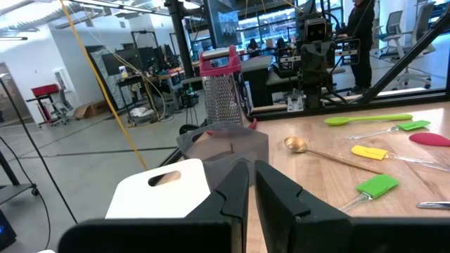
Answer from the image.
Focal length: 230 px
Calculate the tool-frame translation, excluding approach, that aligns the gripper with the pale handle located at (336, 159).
204 millimetres right; 152 millimetres down

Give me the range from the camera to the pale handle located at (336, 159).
about 446 millimetres

